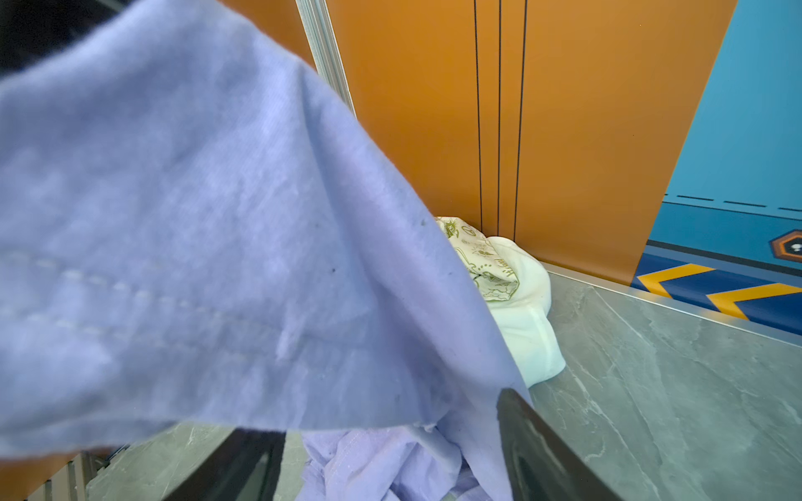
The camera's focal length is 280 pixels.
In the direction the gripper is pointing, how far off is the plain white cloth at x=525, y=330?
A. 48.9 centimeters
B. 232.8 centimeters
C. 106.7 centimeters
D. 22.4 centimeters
D. 22.4 centimeters
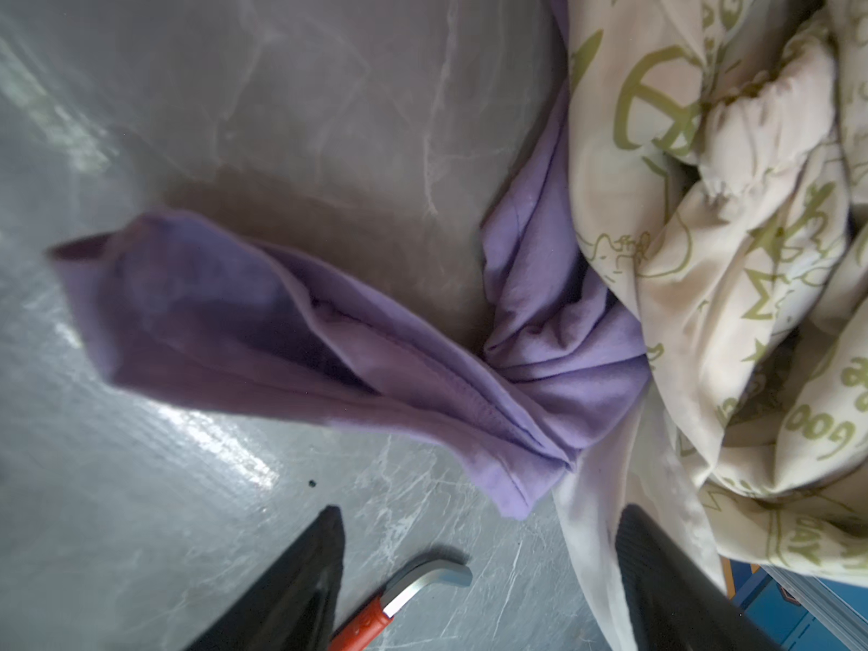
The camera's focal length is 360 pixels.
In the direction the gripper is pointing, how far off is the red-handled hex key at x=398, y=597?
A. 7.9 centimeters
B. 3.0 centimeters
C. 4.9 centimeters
C. 4.9 centimeters
